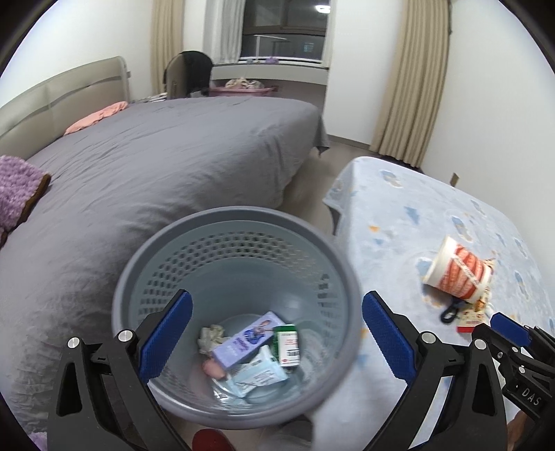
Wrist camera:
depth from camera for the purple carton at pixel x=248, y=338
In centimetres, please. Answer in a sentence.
The camera is separated from the purple carton at pixel x=248, y=338 by 36.0cm.
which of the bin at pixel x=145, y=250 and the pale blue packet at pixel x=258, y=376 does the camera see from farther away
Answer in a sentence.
In this photo, of the bin at pixel x=145, y=250 and the pale blue packet at pixel x=258, y=376, the more distant one is the pale blue packet.
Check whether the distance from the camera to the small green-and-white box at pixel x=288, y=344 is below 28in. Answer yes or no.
yes
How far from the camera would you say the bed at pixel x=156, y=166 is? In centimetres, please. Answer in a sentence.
The camera is separated from the bed at pixel x=156, y=166 by 37.2cm.
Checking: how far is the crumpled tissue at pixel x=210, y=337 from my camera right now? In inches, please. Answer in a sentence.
The depth of the crumpled tissue at pixel x=210, y=337 is 14.1in.
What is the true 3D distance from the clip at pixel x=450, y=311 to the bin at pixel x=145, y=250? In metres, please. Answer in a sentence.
The real-world distance between the clip at pixel x=450, y=311 and the bin at pixel x=145, y=250 is approximately 0.398m.
